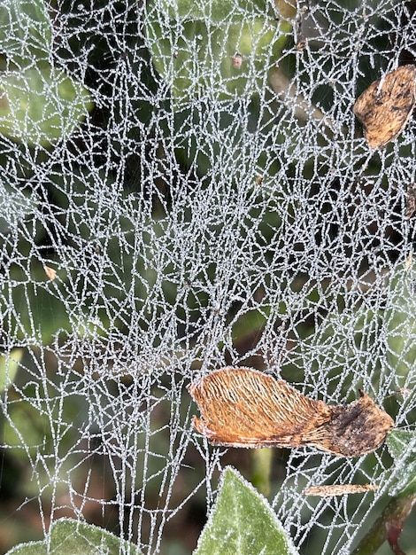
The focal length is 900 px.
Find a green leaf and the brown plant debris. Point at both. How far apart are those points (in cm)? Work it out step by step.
Green leaf: at (75, 542), depth ≈ 16.1 cm
Brown plant debris: at (282, 416), depth ≈ 16.2 cm
Gap in the image plane ≈ 4.4 cm
Depth gap = 16.2 - 16.1 = 0.1 cm
Total distance = √(gap in the image plane² + depth gap²) = √(4.4² + 0.1²) = 4.4 cm
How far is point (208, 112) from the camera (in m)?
0.160
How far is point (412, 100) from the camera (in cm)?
15.9
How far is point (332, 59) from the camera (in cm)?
15.8
